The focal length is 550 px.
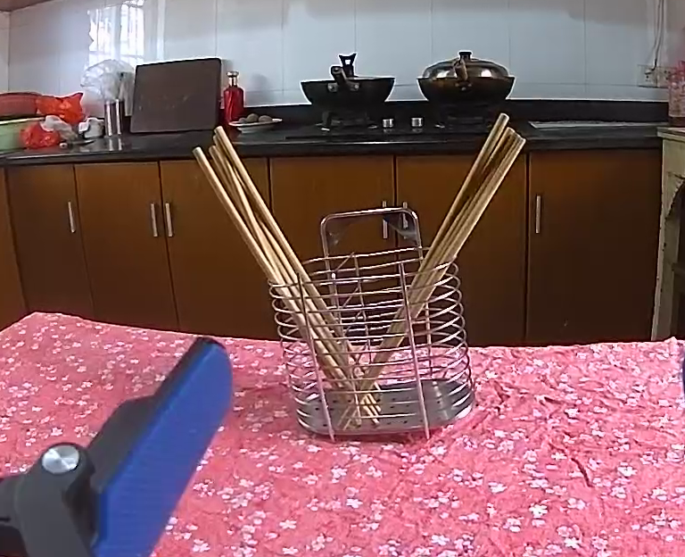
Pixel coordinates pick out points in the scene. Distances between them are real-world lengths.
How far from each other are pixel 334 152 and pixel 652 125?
1263 millimetres

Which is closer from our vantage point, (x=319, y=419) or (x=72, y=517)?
(x=72, y=517)

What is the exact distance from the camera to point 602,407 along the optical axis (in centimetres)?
42.5

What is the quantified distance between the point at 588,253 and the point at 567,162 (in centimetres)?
28.1

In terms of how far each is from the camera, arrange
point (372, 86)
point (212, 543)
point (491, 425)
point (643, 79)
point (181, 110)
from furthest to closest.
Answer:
1. point (181, 110)
2. point (643, 79)
3. point (372, 86)
4. point (491, 425)
5. point (212, 543)

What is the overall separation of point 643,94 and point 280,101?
4.718 feet

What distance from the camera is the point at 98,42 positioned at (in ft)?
7.19

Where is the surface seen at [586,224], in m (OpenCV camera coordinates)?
(0.696, -0.145, 1.460)

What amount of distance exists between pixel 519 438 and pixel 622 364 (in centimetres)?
16.4

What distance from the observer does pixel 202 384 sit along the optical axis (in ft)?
0.36

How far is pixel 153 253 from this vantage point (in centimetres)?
176.7

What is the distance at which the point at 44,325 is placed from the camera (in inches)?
24.91

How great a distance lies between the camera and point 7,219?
1863mm

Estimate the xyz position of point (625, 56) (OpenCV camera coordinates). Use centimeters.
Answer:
(106.4, -83.5, 176.3)

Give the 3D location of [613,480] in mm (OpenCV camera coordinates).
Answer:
(179, 149, 333)

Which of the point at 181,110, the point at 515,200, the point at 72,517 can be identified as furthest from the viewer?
the point at 181,110

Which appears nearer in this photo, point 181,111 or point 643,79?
point 643,79

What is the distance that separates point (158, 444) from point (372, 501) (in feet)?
0.96

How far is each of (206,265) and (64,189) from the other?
62.0 centimetres

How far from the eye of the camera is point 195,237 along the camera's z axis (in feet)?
5.62

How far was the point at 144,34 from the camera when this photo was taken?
213.4cm

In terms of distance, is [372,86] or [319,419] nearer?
[319,419]

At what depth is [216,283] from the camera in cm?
175.3
